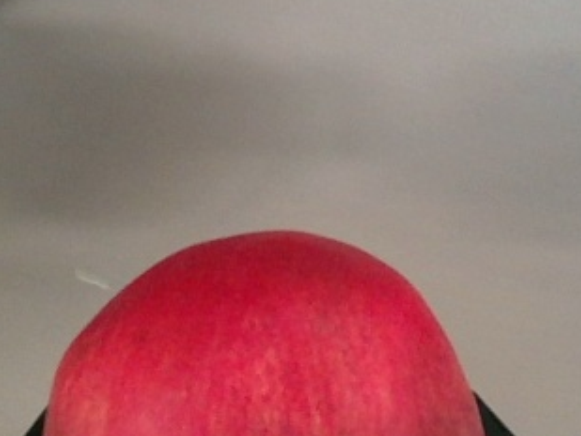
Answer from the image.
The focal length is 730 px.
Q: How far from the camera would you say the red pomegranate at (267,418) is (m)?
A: 0.11 m
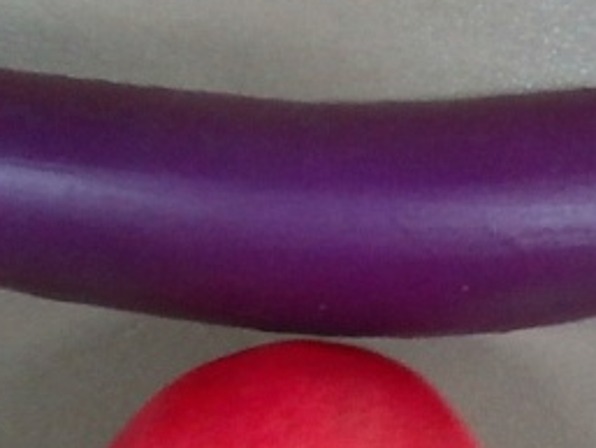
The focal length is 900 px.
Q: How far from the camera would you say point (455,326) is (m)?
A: 0.16 m
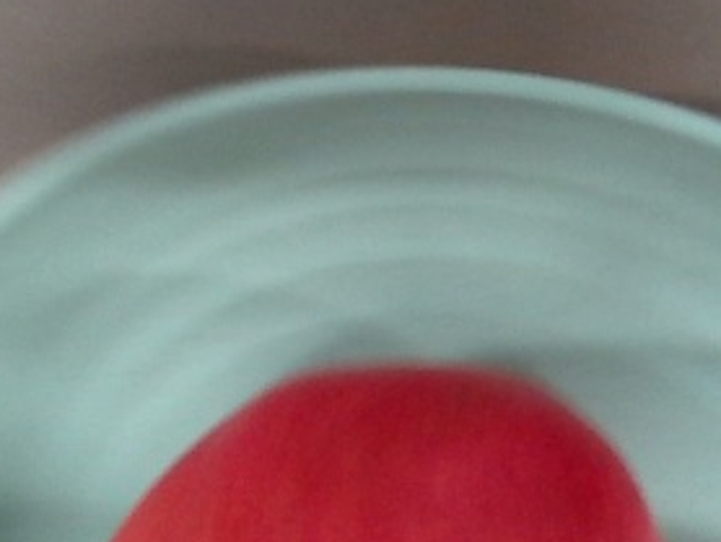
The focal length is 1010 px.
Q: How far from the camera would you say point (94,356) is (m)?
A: 0.17 m
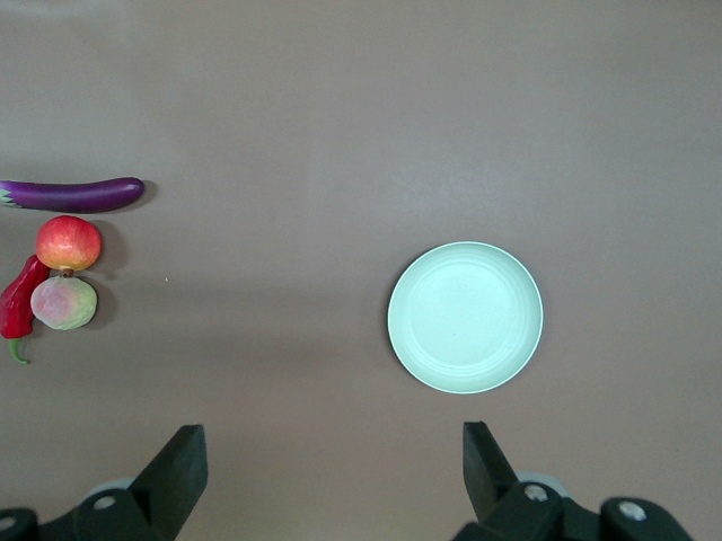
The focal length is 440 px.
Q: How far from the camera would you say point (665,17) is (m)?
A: 0.61 m
